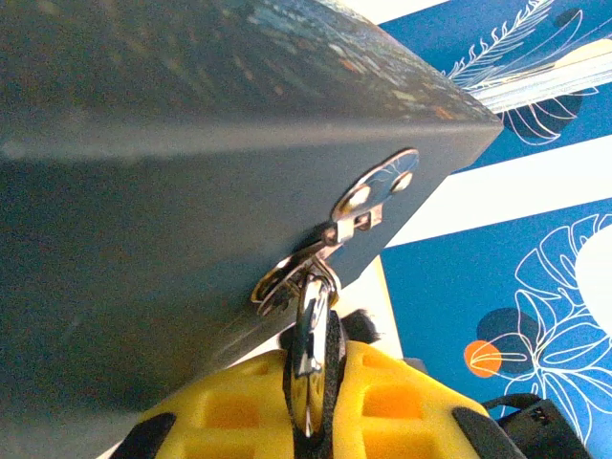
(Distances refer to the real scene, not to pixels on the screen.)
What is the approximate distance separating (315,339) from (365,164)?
0.033 metres

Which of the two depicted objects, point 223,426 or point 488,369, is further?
point 488,369

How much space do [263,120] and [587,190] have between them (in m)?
0.802

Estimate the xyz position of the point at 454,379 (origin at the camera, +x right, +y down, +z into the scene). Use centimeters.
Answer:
(25.7, 26.4, 65.0)

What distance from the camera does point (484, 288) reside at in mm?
672

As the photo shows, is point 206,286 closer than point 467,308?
Yes

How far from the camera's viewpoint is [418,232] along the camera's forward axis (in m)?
0.720

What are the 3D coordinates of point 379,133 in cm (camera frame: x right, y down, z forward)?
(1.3, -1.6, 6.6)

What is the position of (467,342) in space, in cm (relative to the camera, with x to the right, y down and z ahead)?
(28.2, 20.3, 65.8)

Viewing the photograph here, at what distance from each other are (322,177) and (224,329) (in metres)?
0.044

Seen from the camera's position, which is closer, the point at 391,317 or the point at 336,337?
the point at 336,337

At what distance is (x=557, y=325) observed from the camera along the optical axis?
0.633m

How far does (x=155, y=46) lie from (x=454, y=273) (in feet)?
2.342

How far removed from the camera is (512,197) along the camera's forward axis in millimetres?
694

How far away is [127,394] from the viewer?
0.074 m

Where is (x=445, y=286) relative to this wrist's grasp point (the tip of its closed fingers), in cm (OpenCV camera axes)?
(25.2, 7.4, 59.4)

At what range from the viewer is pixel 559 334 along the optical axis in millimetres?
630

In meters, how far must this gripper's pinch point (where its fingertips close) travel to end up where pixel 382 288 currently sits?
0.639

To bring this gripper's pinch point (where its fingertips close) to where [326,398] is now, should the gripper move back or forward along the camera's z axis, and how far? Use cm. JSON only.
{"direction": "back", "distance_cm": 2.8}

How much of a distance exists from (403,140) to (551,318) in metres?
0.712

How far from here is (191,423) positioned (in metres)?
0.060

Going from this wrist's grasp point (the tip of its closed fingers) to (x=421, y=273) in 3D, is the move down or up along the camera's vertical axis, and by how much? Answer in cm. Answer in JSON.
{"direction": "down", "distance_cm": 5.1}

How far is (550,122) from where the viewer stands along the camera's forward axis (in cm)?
69.9

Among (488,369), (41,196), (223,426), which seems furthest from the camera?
(488,369)

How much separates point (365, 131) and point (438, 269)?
68.3cm

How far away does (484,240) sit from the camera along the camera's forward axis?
27.16 inches

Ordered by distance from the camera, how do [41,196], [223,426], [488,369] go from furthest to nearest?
[488,369] > [223,426] > [41,196]
